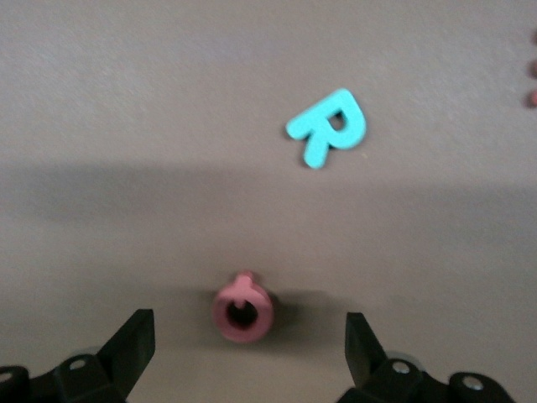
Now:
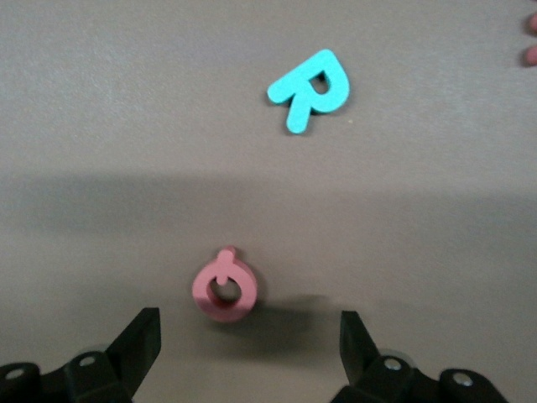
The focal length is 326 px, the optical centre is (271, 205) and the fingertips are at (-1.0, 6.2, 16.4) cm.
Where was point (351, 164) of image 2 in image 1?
[365, 196]
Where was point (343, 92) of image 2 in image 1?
[359, 130]
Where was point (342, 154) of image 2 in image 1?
[357, 185]
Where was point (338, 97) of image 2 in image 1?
[354, 134]
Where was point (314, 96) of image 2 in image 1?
[331, 132]
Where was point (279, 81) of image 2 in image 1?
[298, 117]
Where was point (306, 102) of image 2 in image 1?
[324, 139]
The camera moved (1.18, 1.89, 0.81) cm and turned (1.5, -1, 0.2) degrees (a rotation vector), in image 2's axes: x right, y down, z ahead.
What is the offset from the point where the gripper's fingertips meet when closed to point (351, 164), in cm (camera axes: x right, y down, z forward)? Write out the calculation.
Match in image 1: (365, 196)
Lens distortion: small
With the camera's turn undone = (365, 196) rotated by (-1.5, 1, -0.2) degrees = (371, 204)
Disparity in y = 204 - 164 = 40 px
Pixels from centre = 204 - 205 = -1 px
Depth = (focal length · move down - pixels from centre · move ahead) / disparity = (326 · 1.89 - (-1) · 0.81) / 40 = (616.14 - (-0.81)) / 40 = 616.95 / 40 = 15.4 cm
Right of the camera = (x - centre x) · depth / focal length = (351 - 271) · 15.4 / 326 = 3.8 cm
Down from the camera = (y - centre y) · depth / focal length = (164 - 205) · 15.4 / 326 = -1.9 cm
Offset = (right, down, depth) - fingertips = (3.8, -1.9, 15.4) - (-1.0, 6.2, 16.4) = (4.8, -8.1, -1.0) cm
Between the fingers? no
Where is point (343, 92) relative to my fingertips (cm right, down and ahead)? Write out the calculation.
Match in image 1: (359, 130)
Lens distortion: small
With the camera's turn undone = (359, 130) rotated by (-1.5, 1, -0.2) degrees = (364, 138)
Disparity in y = 138 - 92 = 46 px
Pixels from centre = 138 - 205 = -67 px
Depth = (focal length · move down - pixels from centre · move ahead) / disparity = (326 · 1.89 - (-67) · 0.81) / 46 = (616.14 - (-54.27)) / 46 = 670.41 / 46 = 14.6 cm
Right of the camera = (x - centre x) · depth / focal length = (343 - 271) · 14.6 / 326 = 3.2 cm
Down from the camera = (y - centre y) · depth / focal length = (92 - 205) · 14.6 / 326 = -5.1 cm
Offset = (right, down, depth) - fingertips = (3.2, -5.1, 14.6) - (-1.0, 6.2, 16.4) = (4.2, -11.3, -1.8) cm
Between the fingers? no
